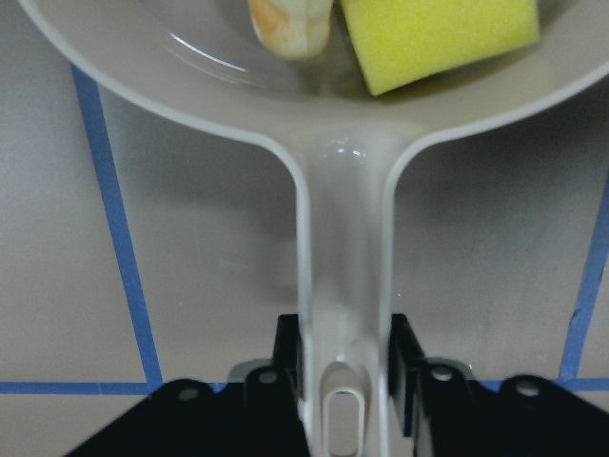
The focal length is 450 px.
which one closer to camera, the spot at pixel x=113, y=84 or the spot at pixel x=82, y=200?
spot at pixel x=113, y=84
